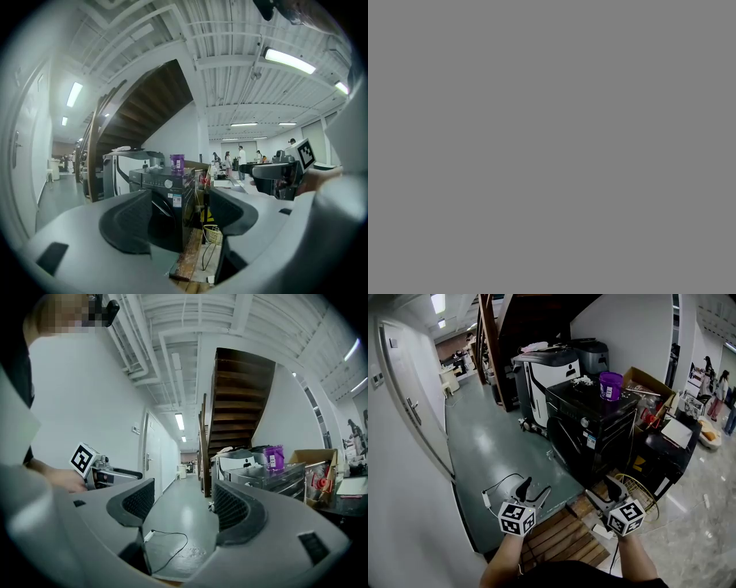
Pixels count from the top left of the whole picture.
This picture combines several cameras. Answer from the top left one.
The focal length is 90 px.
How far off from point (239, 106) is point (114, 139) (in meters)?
3.75

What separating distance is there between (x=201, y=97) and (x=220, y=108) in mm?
1127

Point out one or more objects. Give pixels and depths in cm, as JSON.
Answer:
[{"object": "washing machine", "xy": [167, 198], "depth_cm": 60.4}]

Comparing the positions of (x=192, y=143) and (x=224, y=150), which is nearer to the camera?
(x=192, y=143)

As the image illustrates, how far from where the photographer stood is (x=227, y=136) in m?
4.45

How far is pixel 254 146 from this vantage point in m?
4.28

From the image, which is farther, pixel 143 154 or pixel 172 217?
pixel 143 154

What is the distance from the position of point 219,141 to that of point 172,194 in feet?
16.24

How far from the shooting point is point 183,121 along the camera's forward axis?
85.92 inches

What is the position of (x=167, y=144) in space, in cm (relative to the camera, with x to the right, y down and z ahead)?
(-36.9, -8.0, 220.0)

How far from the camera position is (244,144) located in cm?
450.8

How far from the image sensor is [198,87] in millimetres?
1519

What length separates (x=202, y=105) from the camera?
220.2cm

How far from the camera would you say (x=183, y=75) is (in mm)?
1411

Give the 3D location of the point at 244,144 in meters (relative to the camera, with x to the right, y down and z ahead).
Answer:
(3.683, -0.186, 4.511)

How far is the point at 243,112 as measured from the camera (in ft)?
9.02

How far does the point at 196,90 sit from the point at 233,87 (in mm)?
1000

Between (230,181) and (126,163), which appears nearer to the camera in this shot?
(126,163)
